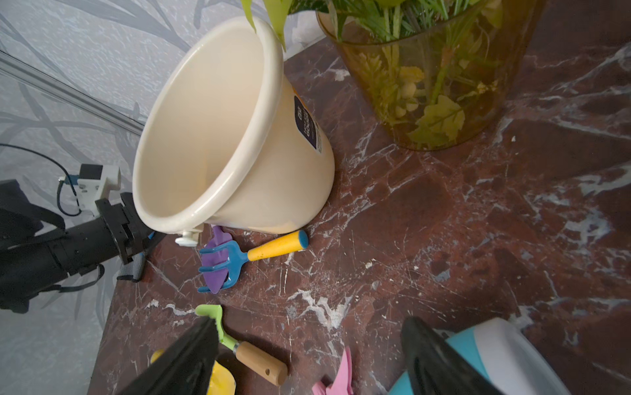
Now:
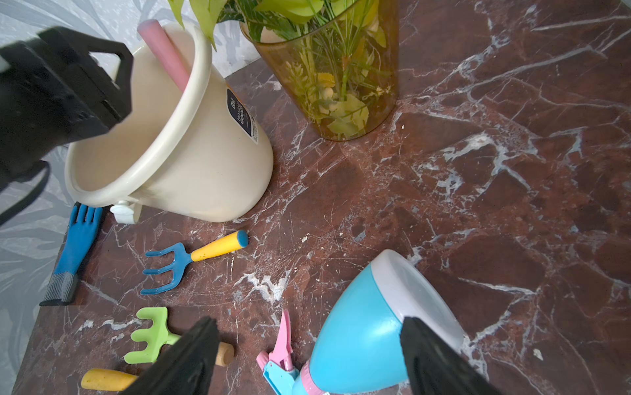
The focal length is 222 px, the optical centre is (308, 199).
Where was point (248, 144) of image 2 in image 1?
[312, 158]
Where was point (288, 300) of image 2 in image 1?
[348, 331]
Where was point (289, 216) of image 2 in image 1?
[351, 235]
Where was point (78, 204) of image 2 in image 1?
hidden
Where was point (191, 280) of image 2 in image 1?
[244, 283]
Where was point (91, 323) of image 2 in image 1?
[156, 303]
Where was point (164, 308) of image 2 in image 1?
[218, 306]
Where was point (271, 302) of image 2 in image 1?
[328, 328]
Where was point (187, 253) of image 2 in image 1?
[243, 252]
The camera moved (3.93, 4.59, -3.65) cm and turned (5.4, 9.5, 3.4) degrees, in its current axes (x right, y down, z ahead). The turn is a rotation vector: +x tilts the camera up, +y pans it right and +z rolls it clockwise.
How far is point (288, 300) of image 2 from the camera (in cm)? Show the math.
Same point in image 1: (348, 331)
Lens distortion: small, but non-square pixels can throw off triangulation
Estimated depth ≈ 29.1 cm
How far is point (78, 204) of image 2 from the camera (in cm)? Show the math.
Same point in image 1: hidden, so can't triangulate
Estimated depth ≈ 55.4 cm
